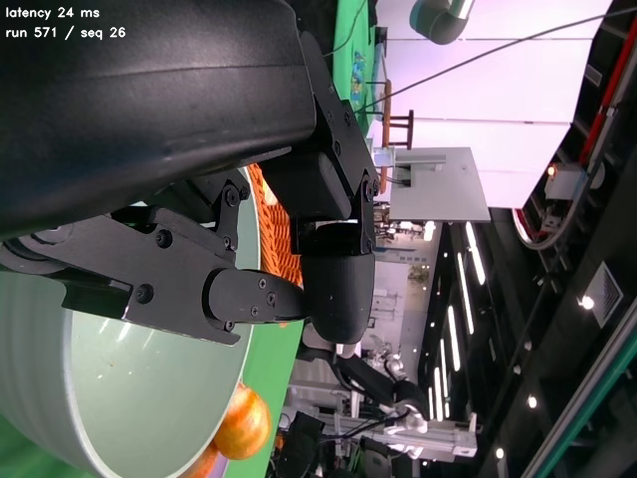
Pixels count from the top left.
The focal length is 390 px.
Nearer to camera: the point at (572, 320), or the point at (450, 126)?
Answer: the point at (450, 126)
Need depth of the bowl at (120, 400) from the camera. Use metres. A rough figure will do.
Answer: 0.2 meters
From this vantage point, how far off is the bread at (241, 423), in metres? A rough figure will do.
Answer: 0.3 meters
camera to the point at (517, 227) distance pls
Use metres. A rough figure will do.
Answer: 5.5 meters
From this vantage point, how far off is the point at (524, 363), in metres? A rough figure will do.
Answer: 5.4 meters
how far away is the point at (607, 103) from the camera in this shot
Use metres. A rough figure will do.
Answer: 3.8 meters
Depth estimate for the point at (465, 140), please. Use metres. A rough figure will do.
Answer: 2.1 meters
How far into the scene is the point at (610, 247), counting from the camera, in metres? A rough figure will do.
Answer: 3.8 meters
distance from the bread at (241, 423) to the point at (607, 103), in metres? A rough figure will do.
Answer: 4.8 meters
